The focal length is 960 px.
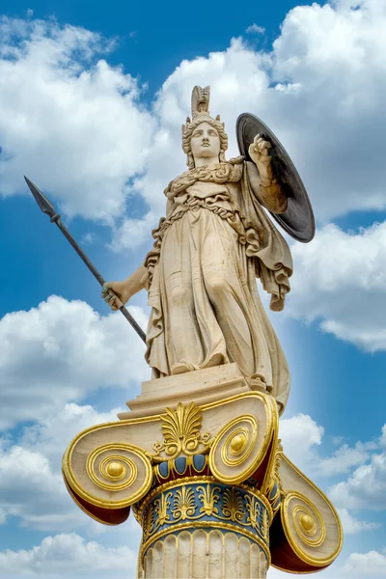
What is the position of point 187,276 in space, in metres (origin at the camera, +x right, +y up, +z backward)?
(-0.08, 0.20, -14.41)

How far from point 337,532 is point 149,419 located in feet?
10.2

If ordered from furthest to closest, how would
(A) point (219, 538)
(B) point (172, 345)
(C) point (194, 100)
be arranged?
1. (C) point (194, 100)
2. (B) point (172, 345)
3. (A) point (219, 538)

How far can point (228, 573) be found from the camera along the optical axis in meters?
11.4

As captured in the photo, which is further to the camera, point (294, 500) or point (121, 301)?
point (121, 301)

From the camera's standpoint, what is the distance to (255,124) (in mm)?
15688

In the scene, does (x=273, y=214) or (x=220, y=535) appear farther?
(x=273, y=214)

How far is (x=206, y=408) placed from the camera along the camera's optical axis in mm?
12531

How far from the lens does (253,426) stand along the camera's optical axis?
11.8 metres

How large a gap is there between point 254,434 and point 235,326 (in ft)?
7.69

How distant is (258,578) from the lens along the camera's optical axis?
11.6 m

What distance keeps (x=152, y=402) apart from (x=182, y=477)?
129 cm

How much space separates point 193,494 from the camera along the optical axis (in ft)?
39.1

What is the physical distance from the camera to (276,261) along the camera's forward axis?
15.0 meters

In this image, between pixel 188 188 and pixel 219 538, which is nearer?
pixel 219 538

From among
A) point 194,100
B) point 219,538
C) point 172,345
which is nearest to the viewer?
point 219,538

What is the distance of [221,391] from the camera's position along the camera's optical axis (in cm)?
1264

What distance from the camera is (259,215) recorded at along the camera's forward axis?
609 inches

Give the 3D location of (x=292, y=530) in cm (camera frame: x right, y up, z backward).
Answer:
(135, -326, -1293)

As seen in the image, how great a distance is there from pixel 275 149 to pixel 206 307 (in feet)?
9.54

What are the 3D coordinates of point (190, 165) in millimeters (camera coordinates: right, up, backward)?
(-41, 2129, -16406)

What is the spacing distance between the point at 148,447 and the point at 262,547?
1965mm

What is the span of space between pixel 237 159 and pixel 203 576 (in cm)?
727
